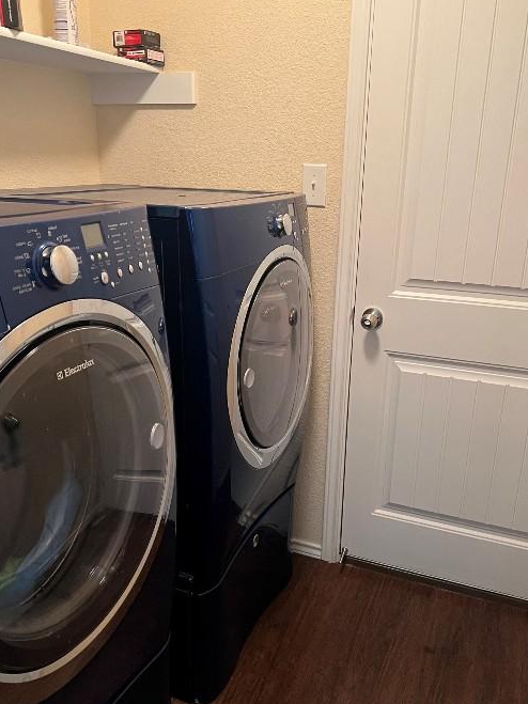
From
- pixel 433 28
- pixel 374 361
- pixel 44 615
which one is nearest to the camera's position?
pixel 44 615

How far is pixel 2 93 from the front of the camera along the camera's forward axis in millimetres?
1653

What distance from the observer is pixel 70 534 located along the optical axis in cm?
98

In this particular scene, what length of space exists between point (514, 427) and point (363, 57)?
115 centimetres

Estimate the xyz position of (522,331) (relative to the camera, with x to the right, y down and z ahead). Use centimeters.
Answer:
(74, -6, 171)

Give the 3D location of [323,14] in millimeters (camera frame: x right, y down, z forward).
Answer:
(163, -924, 1666)

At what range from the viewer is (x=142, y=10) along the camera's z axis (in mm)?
1857

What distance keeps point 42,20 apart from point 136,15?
0.95ft

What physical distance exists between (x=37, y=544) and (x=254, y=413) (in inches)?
26.5

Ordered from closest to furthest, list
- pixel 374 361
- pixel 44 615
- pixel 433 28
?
pixel 44 615 < pixel 433 28 < pixel 374 361

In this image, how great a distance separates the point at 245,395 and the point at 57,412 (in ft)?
1.96

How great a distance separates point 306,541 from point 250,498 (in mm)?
701

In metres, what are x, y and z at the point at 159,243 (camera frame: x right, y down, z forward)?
(-0.21, -0.22, 1.23)

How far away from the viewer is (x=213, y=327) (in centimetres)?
125

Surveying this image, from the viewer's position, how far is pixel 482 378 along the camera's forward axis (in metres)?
1.79

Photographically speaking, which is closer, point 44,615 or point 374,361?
point 44,615

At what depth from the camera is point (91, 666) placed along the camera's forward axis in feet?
3.36

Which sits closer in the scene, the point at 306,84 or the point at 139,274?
the point at 139,274

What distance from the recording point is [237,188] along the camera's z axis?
6.24ft

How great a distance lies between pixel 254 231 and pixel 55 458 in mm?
710

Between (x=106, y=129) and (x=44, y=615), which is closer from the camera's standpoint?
(x=44, y=615)

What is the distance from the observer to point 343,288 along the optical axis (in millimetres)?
1846

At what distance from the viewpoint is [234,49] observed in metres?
1.79
